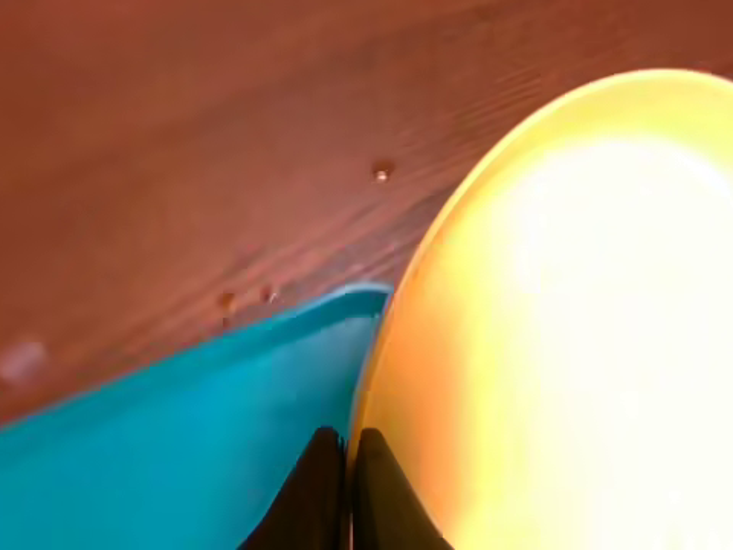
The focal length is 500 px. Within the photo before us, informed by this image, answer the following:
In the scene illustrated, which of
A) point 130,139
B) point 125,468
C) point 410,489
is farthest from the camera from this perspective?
point 130,139

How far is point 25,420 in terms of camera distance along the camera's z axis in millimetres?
247

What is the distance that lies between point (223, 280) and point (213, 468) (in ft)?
0.324

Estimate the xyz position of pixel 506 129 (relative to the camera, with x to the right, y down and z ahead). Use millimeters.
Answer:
(84, -88, 302)

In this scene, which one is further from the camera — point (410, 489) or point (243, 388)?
point (243, 388)

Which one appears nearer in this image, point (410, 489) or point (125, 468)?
point (410, 489)

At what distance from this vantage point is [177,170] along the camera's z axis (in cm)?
28.0

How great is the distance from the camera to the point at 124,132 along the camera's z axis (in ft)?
0.925

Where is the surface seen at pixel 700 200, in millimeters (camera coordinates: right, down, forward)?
(96, -21, 145)

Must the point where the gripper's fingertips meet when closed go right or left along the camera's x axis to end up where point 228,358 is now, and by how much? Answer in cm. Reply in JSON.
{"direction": "left", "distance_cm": 6.9}

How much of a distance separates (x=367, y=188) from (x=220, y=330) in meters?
0.115

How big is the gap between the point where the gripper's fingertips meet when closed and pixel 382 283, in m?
0.187

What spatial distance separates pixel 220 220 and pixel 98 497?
15.7 cm

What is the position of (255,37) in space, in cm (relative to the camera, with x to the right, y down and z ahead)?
(-6.8, -14.5, 29.9)

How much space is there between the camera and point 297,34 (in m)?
0.302

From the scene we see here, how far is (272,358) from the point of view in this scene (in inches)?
10.40

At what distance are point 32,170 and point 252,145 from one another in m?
0.126

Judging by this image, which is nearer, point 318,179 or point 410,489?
point 410,489

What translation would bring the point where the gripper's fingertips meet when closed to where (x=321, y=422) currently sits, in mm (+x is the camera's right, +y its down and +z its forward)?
(-19, 44, 165)

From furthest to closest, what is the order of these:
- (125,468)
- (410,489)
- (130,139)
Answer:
(130,139) > (125,468) > (410,489)

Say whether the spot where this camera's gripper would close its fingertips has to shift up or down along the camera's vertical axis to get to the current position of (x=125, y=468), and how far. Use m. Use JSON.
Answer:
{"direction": "down", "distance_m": 0.065}

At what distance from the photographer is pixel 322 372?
0.265 meters

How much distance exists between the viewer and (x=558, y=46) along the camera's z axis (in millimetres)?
316

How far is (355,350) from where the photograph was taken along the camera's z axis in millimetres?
268

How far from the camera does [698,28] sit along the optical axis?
326mm

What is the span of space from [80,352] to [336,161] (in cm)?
17.6

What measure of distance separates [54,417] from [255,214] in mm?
150
